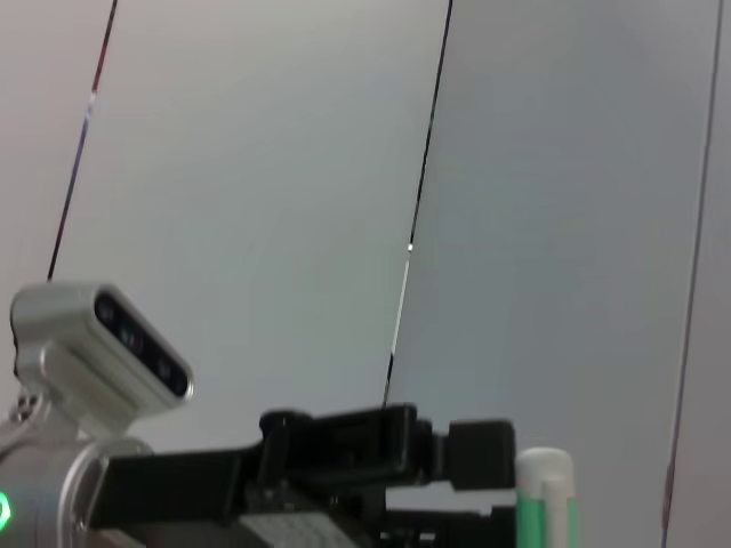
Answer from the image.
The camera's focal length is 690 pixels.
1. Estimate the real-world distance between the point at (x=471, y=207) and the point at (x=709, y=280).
314 mm
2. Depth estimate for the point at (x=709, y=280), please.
532 mm
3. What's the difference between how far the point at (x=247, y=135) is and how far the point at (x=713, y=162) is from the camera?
247 mm
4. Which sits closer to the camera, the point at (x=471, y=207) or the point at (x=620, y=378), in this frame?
The point at (x=620, y=378)
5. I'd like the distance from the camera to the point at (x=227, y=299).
784 mm
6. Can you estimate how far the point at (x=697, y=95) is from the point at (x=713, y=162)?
64 mm
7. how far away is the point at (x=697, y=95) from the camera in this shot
573 mm
